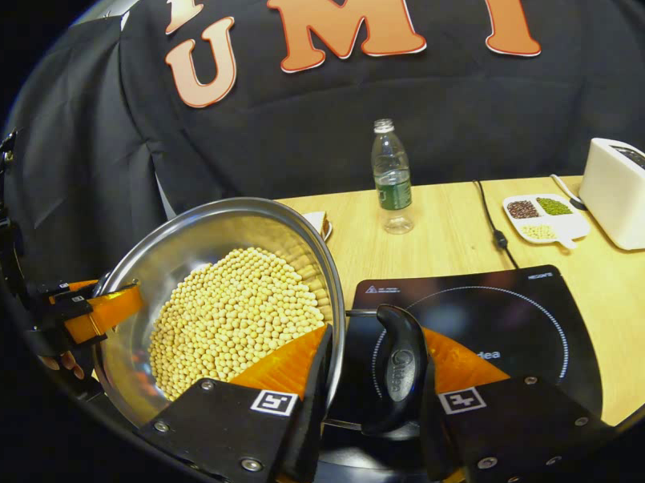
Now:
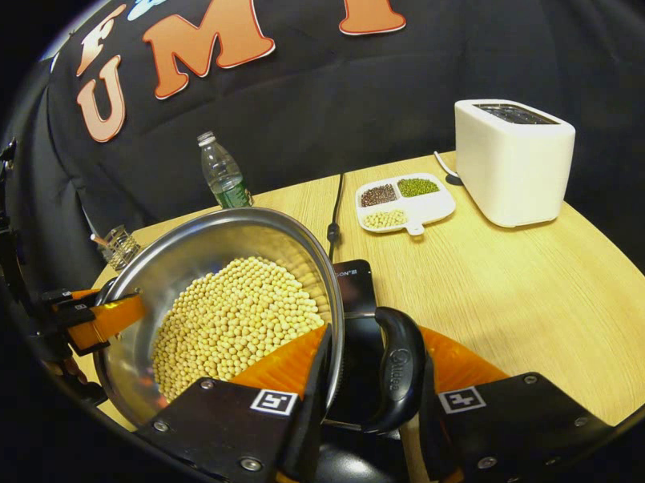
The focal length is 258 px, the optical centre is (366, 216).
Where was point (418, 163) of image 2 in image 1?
[541, 183]
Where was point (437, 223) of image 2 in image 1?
[578, 240]
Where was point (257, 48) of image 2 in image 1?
[408, 43]
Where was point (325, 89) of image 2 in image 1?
[468, 98]
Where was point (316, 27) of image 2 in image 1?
[463, 36]
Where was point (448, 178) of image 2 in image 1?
[572, 202]
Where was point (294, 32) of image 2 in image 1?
[443, 35]
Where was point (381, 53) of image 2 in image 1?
[520, 74]
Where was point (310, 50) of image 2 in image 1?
[459, 57]
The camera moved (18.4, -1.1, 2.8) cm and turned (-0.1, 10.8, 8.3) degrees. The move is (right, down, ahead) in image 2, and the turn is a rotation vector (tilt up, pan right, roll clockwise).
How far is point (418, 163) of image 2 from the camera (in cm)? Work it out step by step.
In image 1: (541, 183)
Lens distortion: too large to triangulate
Depth ≈ 53.7 cm
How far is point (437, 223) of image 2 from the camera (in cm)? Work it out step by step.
In image 1: (578, 240)
Lens distortion: too large to triangulate
Depth ≈ 34.6 cm
